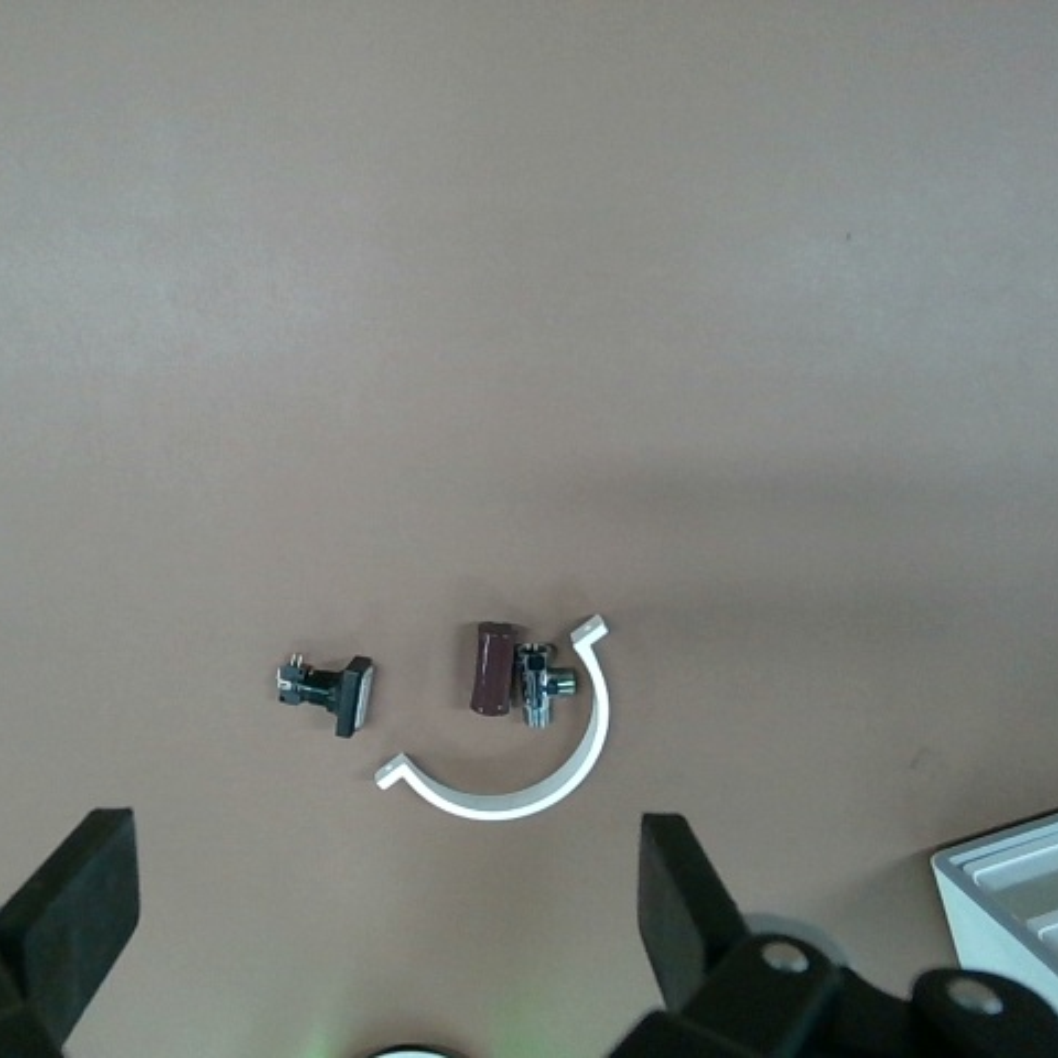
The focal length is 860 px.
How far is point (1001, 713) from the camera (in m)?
0.636
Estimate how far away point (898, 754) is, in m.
0.641
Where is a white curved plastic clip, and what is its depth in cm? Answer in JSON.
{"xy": [503, 799], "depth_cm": 63.4}
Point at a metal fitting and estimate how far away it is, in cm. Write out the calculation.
Pixel: (538, 686)
Opposite edges: (546, 644), (546, 726)
Size in pixels = 726 - 644 = 82 px
Actual size: about 5.9 cm
Depth = focal length * actual size / size in pixels = 860 * 5.9 / 82 = 61.9 cm
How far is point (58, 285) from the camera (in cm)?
56.1
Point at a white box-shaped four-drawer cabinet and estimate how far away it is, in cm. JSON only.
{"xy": [1054, 904], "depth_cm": 60.7}
